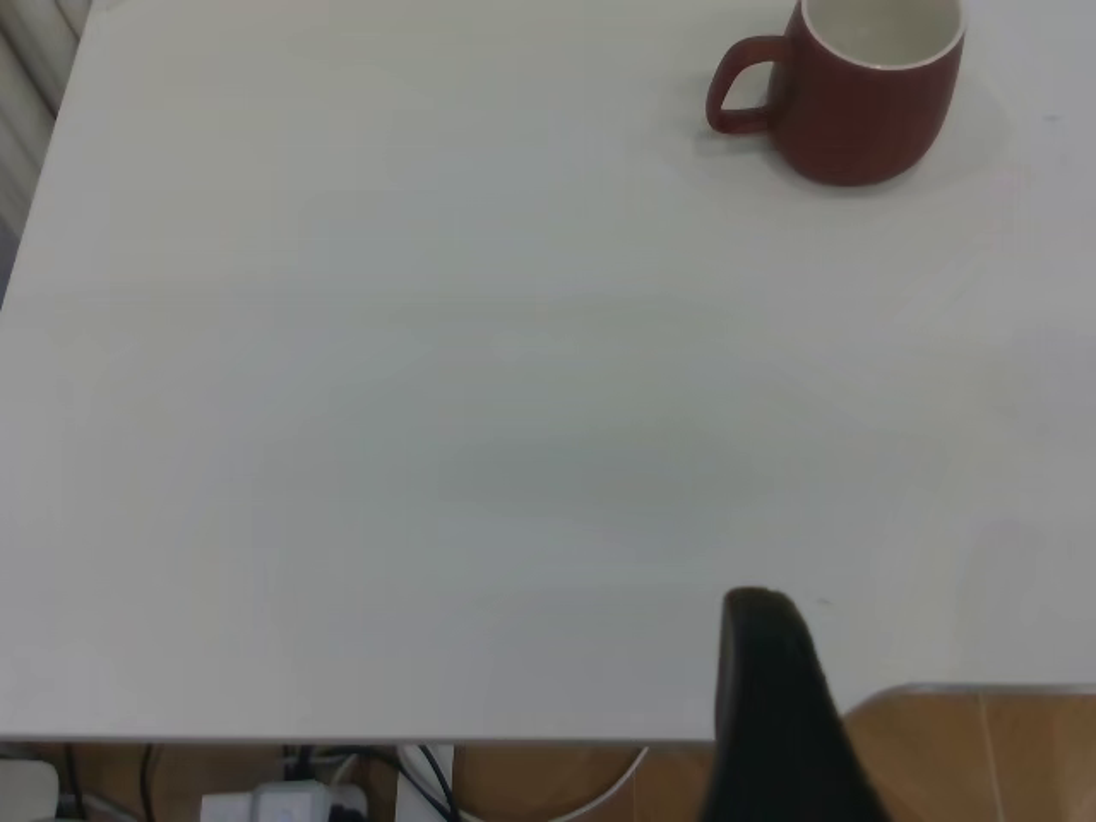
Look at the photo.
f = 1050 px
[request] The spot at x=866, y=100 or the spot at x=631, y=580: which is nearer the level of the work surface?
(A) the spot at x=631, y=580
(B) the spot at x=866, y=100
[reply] A
